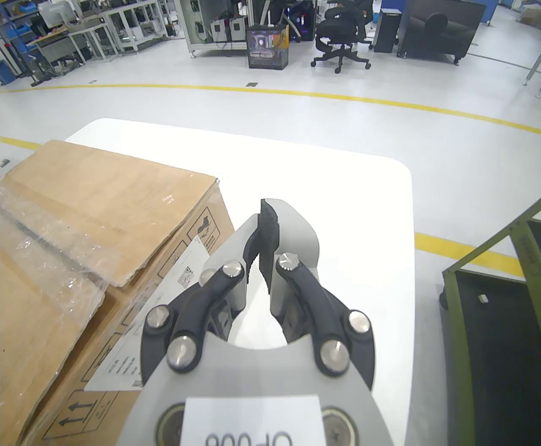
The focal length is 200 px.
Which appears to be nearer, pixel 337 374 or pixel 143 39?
pixel 337 374

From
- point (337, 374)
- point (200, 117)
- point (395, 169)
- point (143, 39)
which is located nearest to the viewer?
point (337, 374)

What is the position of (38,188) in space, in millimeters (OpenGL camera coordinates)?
(-254, 30, -214)

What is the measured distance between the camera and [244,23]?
2.552 m

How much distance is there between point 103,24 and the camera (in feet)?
10.594

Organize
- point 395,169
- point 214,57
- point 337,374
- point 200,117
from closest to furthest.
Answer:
point 337,374, point 395,169, point 200,117, point 214,57

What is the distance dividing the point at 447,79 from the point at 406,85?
0.586 meters

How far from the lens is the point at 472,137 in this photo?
1.408 metres

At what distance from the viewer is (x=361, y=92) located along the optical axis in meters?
1.932

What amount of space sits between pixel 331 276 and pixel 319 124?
1637 mm

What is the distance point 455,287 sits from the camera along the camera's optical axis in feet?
2.182

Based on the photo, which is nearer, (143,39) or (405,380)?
(405,380)

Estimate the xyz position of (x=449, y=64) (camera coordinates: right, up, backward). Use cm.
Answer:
(238.3, 192.2, -229.6)

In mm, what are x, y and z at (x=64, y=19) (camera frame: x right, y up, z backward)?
(-3685, 3659, -3223)

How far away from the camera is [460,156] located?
4.240 ft

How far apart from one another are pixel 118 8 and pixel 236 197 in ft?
16.574

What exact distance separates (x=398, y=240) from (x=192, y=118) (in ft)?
6.626

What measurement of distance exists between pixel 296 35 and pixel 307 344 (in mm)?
4169

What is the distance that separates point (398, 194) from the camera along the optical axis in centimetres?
36.4

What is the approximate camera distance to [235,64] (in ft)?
8.671

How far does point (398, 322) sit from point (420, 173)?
1.346 meters

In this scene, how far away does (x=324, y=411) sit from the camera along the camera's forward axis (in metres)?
0.047

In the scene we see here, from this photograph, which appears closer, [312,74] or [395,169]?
[395,169]
